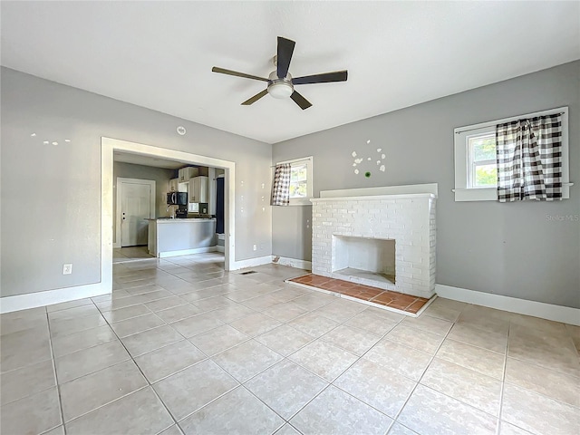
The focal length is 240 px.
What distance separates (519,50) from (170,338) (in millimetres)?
4328

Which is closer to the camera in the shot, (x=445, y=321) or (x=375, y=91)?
(x=445, y=321)

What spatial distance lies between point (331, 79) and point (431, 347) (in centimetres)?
263

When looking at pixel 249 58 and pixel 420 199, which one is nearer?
pixel 249 58

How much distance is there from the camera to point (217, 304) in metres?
3.04

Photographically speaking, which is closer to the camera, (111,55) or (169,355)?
(169,355)

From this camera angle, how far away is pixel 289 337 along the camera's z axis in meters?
2.25

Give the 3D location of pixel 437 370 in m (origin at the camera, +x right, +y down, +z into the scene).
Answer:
(1.08, 1.12, 1.79)

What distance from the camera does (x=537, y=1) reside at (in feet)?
6.08

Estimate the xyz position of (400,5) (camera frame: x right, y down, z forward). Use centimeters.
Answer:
(86, -165, 190)

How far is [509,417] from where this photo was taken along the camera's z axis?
1.38 meters

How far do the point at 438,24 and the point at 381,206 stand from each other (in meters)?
2.16

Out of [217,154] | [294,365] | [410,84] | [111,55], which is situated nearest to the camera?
[294,365]

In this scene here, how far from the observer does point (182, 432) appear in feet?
4.10

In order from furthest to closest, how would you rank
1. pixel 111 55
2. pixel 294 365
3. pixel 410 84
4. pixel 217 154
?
pixel 217 154, pixel 410 84, pixel 111 55, pixel 294 365

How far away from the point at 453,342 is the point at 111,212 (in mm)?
4332

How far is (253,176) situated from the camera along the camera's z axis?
538cm

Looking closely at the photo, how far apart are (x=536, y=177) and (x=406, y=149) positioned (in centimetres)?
152

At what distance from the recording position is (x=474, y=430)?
1.29 metres

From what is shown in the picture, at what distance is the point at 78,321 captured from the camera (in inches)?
101

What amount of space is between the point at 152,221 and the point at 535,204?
7580 mm

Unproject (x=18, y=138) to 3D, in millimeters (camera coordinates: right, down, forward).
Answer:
(-3138, -917, 2824)

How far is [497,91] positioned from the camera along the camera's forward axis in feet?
9.85
